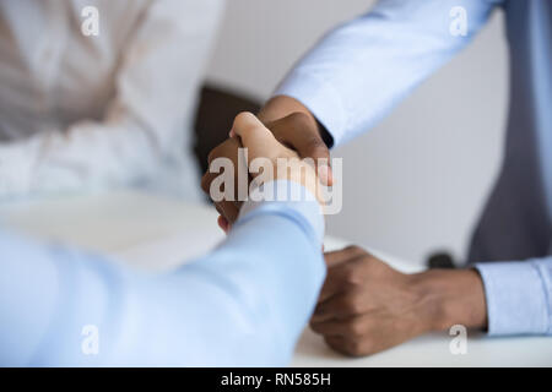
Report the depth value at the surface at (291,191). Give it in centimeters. The camera is 105 cm from the surface at (291,191).
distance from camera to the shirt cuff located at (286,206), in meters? About 1.02 m from the camera.
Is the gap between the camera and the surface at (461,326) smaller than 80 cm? nope
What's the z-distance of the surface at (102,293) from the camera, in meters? The camera is 0.85 m from the surface at (102,293).
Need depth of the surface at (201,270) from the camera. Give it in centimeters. About 92 cm from the camera.
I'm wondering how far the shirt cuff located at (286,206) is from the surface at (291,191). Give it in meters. 0.03 m
